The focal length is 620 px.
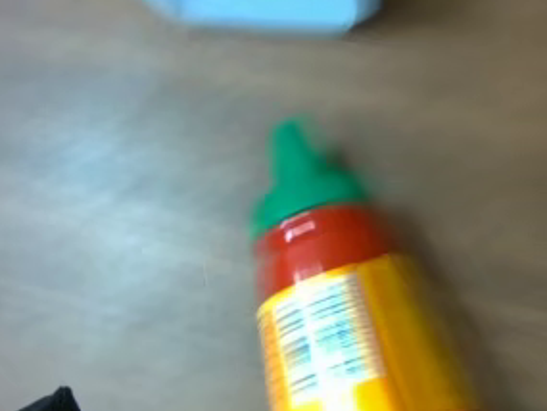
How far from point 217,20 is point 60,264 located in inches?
4.58

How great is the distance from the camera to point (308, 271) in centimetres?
19.2

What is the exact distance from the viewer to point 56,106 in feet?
0.93

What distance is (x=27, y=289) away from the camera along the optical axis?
0.870 feet

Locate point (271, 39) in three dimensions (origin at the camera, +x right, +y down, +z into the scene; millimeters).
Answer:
(0, -68, 257)

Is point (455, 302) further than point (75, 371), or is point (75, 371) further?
point (75, 371)

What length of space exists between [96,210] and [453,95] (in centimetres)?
14.8

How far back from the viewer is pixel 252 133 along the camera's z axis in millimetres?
250

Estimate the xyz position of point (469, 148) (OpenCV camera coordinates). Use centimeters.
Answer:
(7.1, -2.1, 21.9)

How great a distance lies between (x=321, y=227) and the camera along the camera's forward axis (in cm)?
19.8

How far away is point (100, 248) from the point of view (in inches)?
10.19

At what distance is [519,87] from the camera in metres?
0.22

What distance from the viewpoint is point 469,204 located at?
0.702ft

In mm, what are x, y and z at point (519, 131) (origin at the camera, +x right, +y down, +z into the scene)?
(89, -27, 214)

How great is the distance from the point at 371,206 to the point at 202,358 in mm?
82

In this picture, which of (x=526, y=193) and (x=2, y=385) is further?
(x=2, y=385)

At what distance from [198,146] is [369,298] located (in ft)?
0.34

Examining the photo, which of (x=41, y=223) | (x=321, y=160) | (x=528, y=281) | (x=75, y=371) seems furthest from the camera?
(x=41, y=223)

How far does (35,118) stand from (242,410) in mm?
154

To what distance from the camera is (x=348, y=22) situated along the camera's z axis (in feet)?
0.79

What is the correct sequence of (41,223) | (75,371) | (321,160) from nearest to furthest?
1. (321,160)
2. (75,371)
3. (41,223)

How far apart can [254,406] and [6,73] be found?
0.18 m
